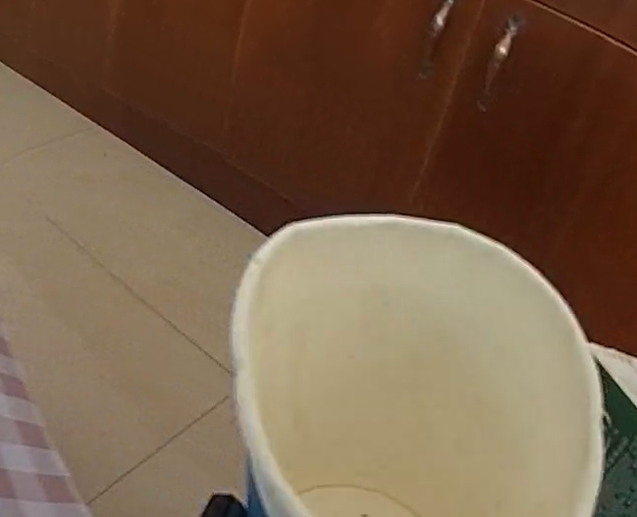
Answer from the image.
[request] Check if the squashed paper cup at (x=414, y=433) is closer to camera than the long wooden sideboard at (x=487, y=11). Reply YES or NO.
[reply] YES
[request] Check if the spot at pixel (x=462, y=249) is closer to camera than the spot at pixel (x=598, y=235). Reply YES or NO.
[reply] YES
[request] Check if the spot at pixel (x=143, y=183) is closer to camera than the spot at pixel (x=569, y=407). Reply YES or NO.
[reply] NO
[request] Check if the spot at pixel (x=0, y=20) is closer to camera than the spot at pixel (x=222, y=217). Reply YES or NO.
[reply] NO
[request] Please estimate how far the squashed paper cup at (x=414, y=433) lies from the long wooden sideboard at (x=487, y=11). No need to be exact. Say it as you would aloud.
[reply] six hundred seventy-three millimetres
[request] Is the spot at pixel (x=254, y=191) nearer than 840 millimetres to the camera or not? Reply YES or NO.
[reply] NO
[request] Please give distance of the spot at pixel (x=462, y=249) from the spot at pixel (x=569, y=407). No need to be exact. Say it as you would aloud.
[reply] thirty-four millimetres
